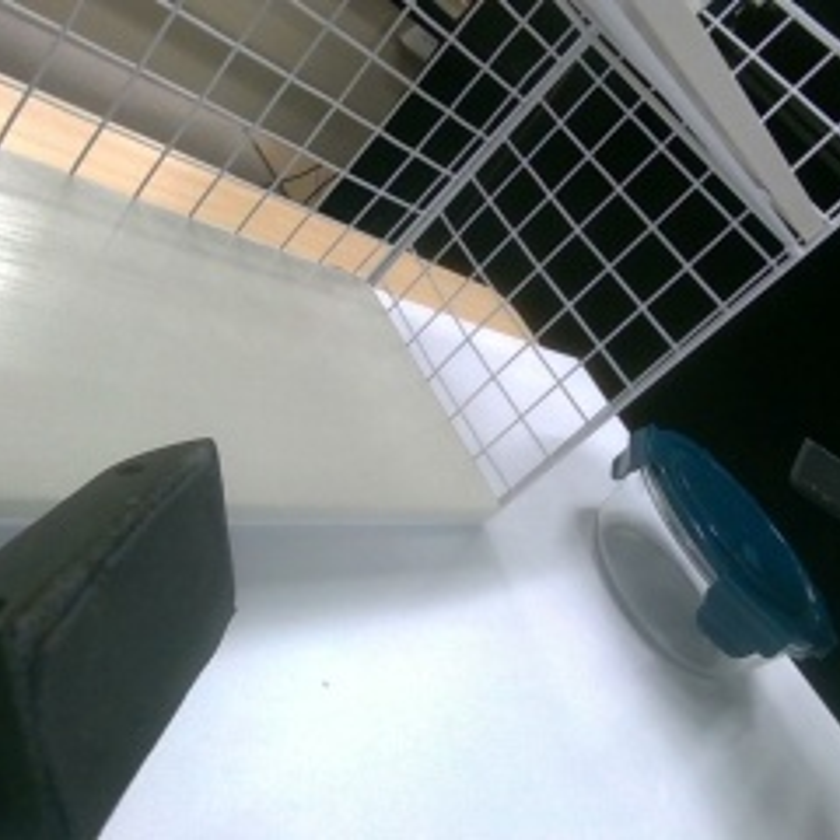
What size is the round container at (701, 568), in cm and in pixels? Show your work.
True span ≈ 13.2 cm
Edges: (617, 458), (766, 657)
Span in the image = sqrt((766 - 617)^2 + (657 - 458)^2) = 249 px
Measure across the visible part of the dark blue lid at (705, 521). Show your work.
True span ≈ 14.2 cm
Edges: (649, 427), (784, 652)
Span in the image = sqrt((784 - 649)^2 + (652 - 427)^2) = 262 px
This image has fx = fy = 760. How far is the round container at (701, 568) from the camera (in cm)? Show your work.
Depth = focal length * true span / span in the image = 760 * 13.2 / 249 = 40.3 cm
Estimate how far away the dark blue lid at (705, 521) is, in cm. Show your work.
Depth = focal length * true span / span in the image = 760 * 14.2 / 262 = 41.2 cm
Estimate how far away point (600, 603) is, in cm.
40.5
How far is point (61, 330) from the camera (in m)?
0.230
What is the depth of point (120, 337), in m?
0.247
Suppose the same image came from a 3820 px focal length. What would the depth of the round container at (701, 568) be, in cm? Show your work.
Depth = focal length * true span / span in the image = 3820 * 13.2 / 249 = 202.5 cm
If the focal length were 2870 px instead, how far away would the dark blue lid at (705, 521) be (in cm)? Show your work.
Depth = focal length * true span / span in the image = 2870 * 14.2 / 262 = 155.5 cm
